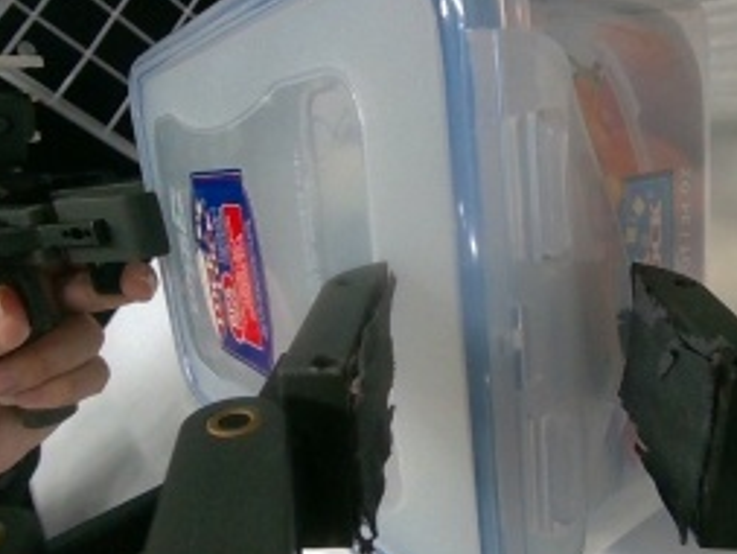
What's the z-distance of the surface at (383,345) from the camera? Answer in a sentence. The distance between the lens and the surface at (383,345) is 95 millimetres.
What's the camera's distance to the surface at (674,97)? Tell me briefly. The depth at the surface at (674,97) is 126 millimetres.
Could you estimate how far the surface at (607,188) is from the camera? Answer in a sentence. The surface at (607,188) has a depth from the camera of 109 millimetres.
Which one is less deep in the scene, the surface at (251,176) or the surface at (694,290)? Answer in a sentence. Of the surface at (251,176) and the surface at (694,290), the one in front from the camera's view is the surface at (694,290).
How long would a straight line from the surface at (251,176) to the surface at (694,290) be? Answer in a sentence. Taking depth into account, the surface at (251,176) and the surface at (694,290) are 130 millimetres apart.
